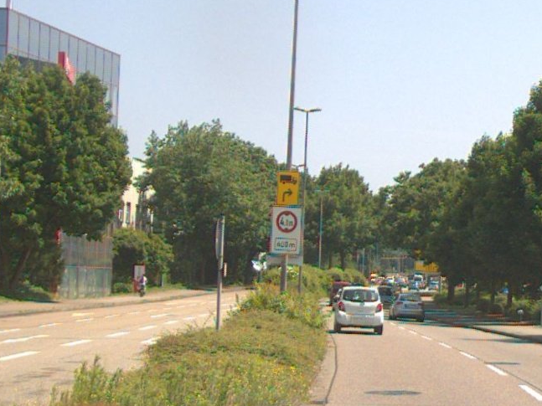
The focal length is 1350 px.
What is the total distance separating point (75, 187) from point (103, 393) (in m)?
61.4

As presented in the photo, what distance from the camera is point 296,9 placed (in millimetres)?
37427

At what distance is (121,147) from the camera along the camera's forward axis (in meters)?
78.7

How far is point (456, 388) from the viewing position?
20.9m

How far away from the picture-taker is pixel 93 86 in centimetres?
7654

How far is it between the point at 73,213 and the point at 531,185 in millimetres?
26178

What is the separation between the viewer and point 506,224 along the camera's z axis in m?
64.3

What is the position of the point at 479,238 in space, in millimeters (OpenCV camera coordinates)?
(10038, 1619, 64848)

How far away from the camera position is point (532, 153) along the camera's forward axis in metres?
63.6

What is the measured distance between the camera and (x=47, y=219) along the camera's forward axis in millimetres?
81179

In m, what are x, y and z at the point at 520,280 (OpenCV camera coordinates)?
(14.06, 4.10, 75.53)

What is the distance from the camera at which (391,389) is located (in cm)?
2027

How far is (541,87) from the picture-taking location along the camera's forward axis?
65670mm

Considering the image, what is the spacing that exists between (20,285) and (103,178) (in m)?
10.6

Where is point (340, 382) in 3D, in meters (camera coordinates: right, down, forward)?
(1.10, 2.74, 21.66)
